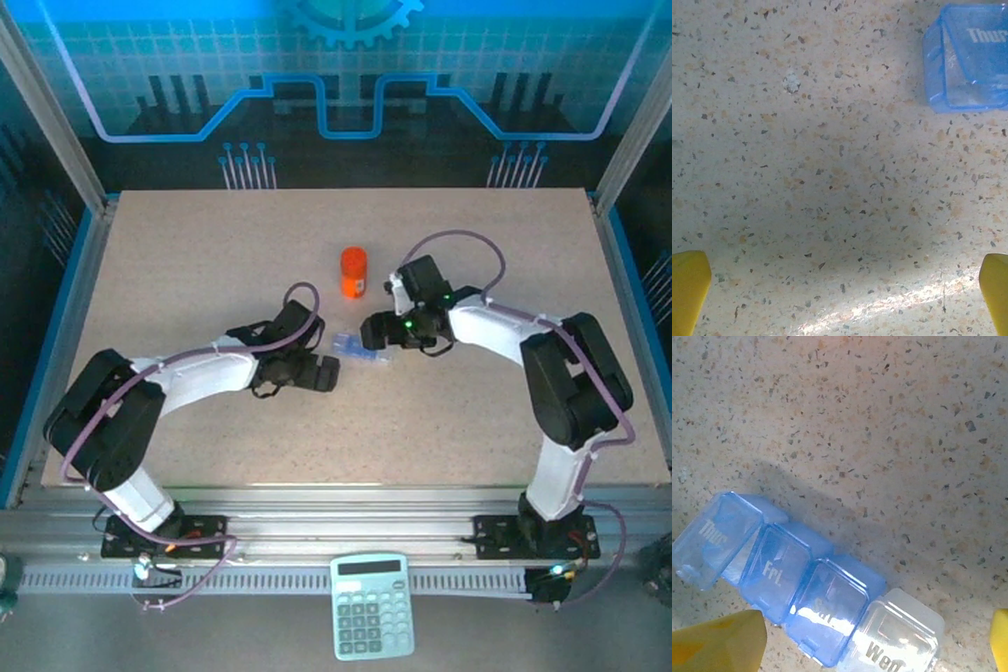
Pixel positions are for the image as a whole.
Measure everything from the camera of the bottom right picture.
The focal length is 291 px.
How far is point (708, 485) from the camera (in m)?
0.167
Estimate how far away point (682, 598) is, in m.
0.180
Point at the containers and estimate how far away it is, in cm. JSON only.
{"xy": [806, 591], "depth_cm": 11.9}
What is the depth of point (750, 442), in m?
0.154
